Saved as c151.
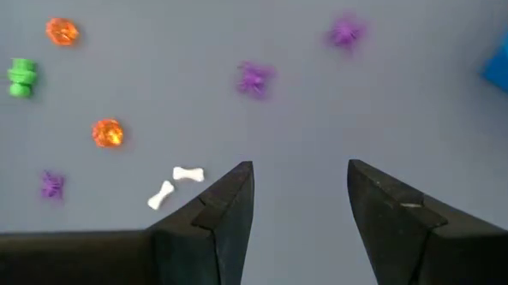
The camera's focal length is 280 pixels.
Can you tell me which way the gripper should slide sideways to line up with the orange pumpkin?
left
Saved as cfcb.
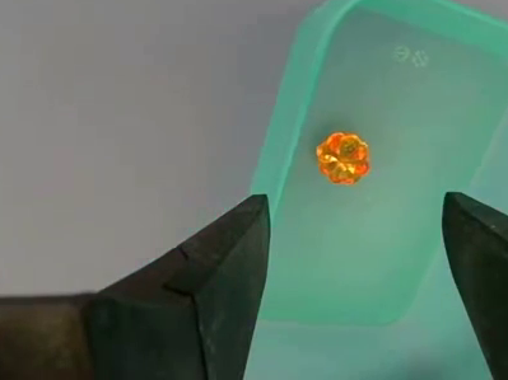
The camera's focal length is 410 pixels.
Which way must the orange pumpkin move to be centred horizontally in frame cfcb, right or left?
left
